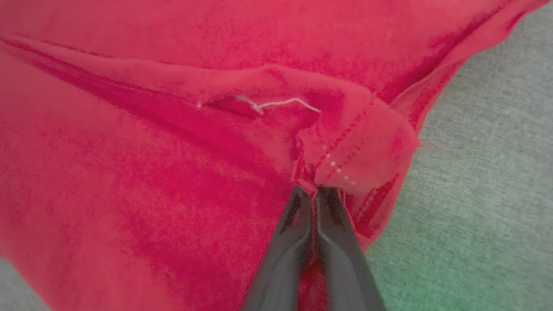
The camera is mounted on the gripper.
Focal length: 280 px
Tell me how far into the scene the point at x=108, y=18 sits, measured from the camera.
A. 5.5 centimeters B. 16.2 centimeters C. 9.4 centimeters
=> B
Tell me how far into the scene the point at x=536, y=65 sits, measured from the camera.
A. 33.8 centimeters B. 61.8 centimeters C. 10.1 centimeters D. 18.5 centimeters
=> C
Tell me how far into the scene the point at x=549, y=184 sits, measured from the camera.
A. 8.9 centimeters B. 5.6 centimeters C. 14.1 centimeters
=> A
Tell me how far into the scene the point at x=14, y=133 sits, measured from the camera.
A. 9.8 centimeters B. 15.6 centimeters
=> B
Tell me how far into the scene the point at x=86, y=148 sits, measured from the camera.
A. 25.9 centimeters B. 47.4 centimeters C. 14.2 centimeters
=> C
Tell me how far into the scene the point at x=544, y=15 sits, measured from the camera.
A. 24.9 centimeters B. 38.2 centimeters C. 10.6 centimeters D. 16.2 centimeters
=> C
